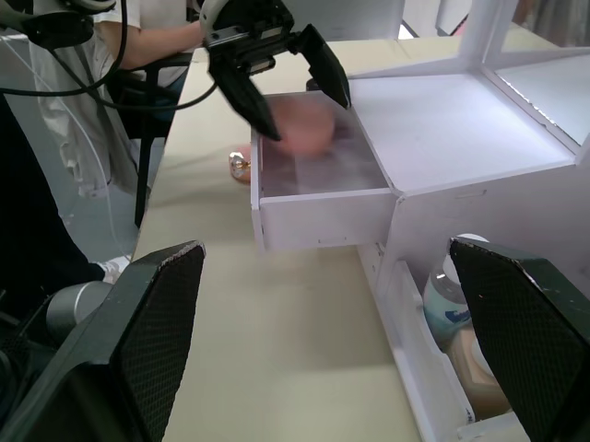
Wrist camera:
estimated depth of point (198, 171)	0.430 meters
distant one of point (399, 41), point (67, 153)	point (67, 153)
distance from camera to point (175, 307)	0.078 meters
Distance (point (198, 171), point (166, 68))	0.701 meters
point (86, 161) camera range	1.103 meters
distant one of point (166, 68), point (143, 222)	point (166, 68)
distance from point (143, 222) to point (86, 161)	0.896 meters
